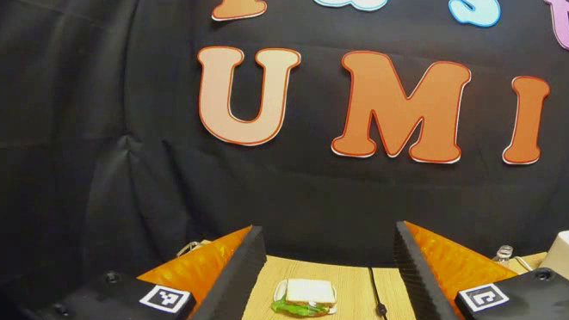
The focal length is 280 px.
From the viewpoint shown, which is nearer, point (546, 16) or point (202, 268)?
point (202, 268)

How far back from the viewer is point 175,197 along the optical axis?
2.909ft

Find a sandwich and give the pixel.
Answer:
(306, 296)

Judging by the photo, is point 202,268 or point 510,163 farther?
point 510,163

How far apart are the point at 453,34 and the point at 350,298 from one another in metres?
0.817

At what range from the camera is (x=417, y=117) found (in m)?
0.623

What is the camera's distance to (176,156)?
85.7 cm

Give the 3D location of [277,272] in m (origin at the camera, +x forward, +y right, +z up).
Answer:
(0.696, -0.028, -0.351)

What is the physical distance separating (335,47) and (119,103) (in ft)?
2.280

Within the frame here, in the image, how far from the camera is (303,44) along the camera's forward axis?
0.679 metres

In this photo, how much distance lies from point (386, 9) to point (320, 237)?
2.502 feet

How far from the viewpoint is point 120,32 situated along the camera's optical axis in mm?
714

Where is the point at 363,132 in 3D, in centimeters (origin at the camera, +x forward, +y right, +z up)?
(67.0, 19.9, 7.7)

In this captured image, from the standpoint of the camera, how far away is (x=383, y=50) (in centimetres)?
62.1

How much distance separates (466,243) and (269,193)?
59.9 cm

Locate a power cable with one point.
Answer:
[380, 305]

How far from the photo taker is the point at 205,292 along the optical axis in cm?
9.6

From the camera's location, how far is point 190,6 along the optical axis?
0.783 m
